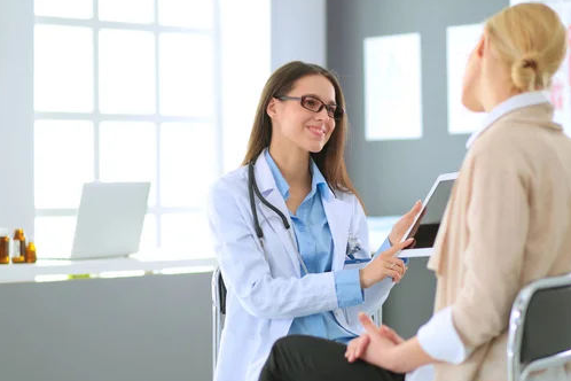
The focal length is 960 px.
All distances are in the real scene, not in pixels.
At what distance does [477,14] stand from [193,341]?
2.39 meters

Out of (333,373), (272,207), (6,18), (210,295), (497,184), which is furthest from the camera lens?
(6,18)

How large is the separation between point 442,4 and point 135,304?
253 cm

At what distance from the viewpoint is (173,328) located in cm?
364

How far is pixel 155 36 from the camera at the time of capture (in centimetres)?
546

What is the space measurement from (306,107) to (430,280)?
2.55 meters

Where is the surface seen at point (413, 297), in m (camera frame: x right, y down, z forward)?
(0.65, 0.55, 4.89)

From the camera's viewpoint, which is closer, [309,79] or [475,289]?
[475,289]

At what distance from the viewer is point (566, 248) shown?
5.35 ft

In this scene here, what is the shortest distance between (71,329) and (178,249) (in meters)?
1.86

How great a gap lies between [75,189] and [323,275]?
3.29 meters

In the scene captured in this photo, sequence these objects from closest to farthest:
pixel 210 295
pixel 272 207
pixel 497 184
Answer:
pixel 497 184
pixel 272 207
pixel 210 295

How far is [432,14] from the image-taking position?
515cm

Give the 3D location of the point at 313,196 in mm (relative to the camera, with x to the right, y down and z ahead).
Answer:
(73, 16, 2490)

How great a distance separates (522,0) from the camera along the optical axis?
4.78 m

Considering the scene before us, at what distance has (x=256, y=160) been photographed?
8.23ft

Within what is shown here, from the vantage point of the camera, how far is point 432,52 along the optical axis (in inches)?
202

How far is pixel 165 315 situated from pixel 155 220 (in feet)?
6.27

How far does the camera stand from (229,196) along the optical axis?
238 cm

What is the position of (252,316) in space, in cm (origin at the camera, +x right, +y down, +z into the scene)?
(-8, 31, 234)

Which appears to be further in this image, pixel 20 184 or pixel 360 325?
pixel 20 184

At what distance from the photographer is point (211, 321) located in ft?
12.2

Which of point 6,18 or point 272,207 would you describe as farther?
point 6,18
